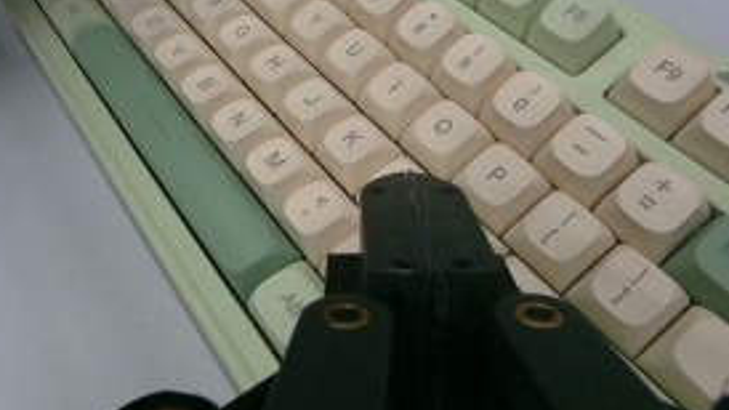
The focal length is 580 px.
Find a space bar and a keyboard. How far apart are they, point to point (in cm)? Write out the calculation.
Space bar: at (248, 246), depth ≈ 14.2 cm
Keyboard: at (304, 38), depth ≈ 17.4 cm
Difference in the image plane ≈ 6.0 cm
Depth difference = 17.4 - 14.2 = 3.2 cm
Distance = √(difference in the image plane² + depth difference²) = √(6.0² + 3.2²) = 6.8 cm
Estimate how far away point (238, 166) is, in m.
0.156
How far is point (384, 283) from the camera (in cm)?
7.2
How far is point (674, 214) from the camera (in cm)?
12.1
